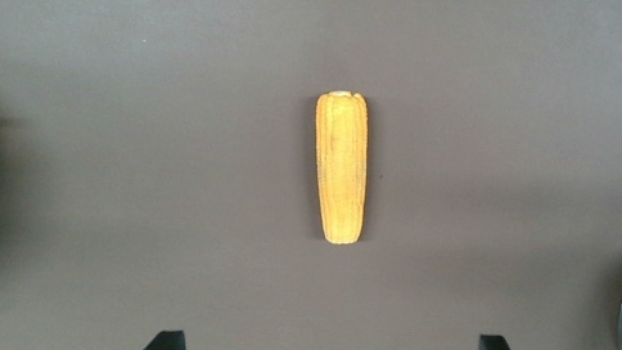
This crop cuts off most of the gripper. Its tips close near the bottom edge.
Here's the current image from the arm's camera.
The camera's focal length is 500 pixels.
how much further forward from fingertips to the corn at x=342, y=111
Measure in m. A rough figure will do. 0.33m
